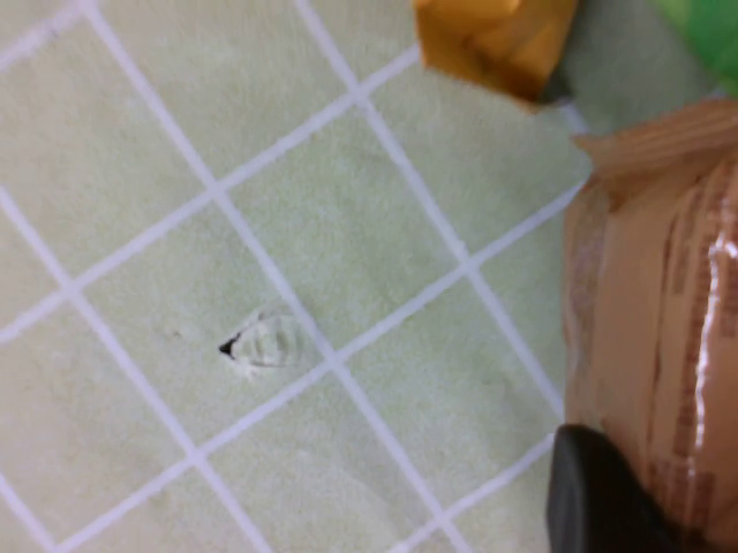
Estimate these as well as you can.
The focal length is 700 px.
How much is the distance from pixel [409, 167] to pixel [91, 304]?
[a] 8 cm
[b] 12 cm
a
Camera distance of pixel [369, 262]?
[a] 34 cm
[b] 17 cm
b
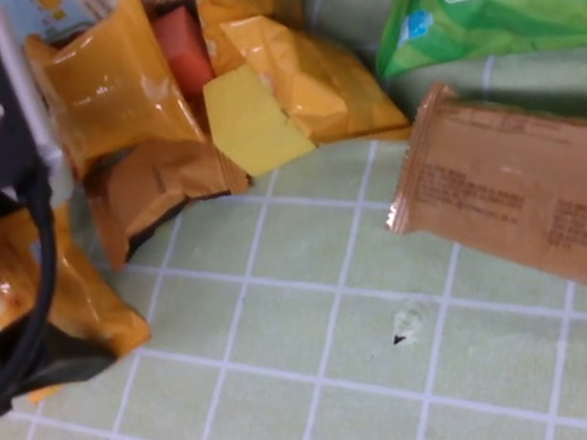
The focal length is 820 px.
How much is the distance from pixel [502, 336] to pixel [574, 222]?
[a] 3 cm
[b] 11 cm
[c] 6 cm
c
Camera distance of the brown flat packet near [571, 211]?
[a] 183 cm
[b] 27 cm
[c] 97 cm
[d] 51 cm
b
